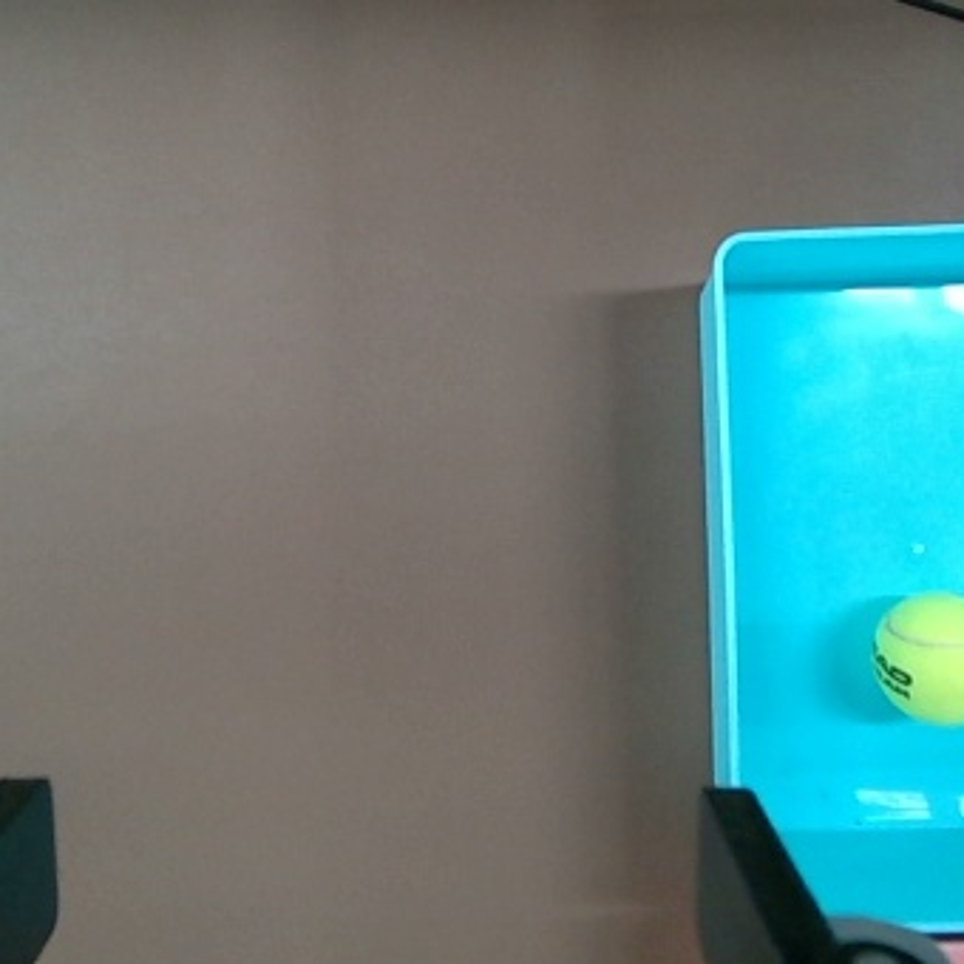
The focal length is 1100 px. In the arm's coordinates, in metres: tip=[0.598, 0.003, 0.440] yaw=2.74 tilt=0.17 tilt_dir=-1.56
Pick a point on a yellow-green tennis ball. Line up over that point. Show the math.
Yellow-green tennis ball: at (945, 664)
Where the gripper would land: (487, 553)
Error right in the picture: about 0.221 m
Error up in the picture: about -0.050 m
Picture right, in the arm's axes = (cos(yaw), sin(yaw)) = (cos(2.74), sin(2.74)) = (-0.920, 0.391)
Picture up, in the arm's axes = (-sin(yaw), cos(yaw)) = (-0.391, -0.920)
Move = error right * picture right + error up * picture up = 0.221 * (-0.920, 0.391) + (-0.050) * (-0.391, -0.920) = (-0.184, 0.132) m
Goal = tip + move = (0.598, 0.003) + (-0.184, 0.132) = (0.414, 0.135) m
Length of the move = sqrt((-0.184)^2 + 0.132^2) = 0.226 m
Lined up already (within 0.02 m)? 0.226 >= 0.02, so no
